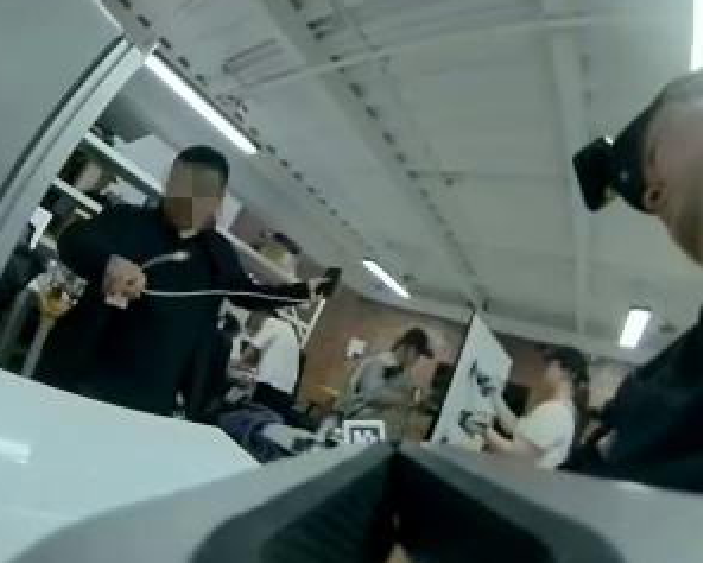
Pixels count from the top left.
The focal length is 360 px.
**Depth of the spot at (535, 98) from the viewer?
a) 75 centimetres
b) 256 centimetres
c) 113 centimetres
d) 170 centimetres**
d)

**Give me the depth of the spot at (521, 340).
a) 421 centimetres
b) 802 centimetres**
a)

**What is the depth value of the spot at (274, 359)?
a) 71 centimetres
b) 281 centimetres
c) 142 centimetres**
b)

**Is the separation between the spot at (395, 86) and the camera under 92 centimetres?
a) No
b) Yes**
a)

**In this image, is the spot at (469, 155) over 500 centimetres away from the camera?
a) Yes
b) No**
b)

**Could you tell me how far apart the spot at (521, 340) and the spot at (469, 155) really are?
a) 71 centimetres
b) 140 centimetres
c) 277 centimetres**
c)

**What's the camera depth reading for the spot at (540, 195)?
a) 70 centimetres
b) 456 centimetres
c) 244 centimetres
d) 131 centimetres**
c)

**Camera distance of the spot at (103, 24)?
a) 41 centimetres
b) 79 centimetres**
a)

